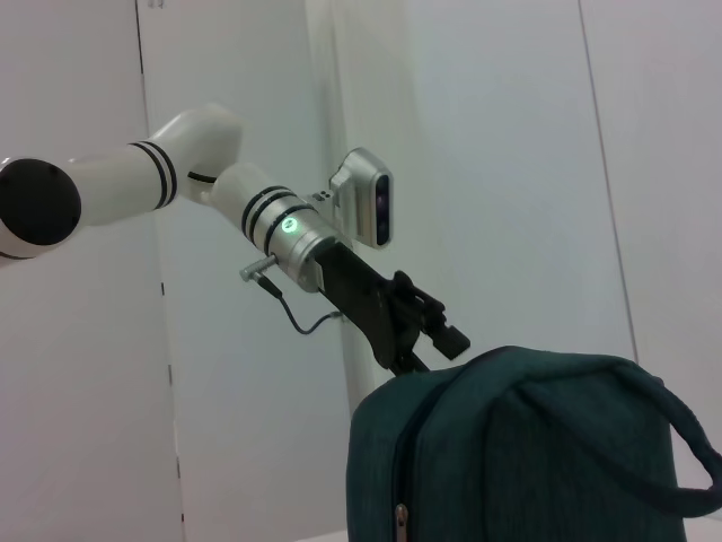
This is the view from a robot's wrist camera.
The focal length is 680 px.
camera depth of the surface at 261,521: 120.4 centimeters
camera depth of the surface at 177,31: 126.8 centimeters
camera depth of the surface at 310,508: 121.7 centimeters
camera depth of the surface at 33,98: 119.6 centimeters
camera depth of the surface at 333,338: 122.8 centimeters
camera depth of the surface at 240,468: 120.3 centimeters
